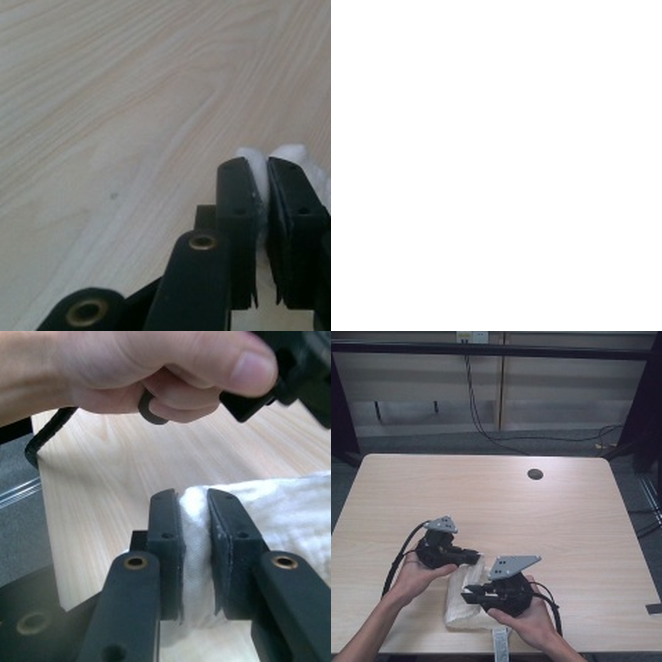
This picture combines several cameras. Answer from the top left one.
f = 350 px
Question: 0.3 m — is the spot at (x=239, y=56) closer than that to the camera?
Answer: Yes

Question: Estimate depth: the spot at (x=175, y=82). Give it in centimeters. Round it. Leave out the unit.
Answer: 23

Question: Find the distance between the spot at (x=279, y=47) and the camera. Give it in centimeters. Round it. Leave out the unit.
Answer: 26

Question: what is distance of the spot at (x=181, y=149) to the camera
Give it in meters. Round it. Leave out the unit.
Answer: 0.20

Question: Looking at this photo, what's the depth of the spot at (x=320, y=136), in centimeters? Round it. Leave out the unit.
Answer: 22

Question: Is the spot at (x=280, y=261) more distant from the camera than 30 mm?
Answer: Yes

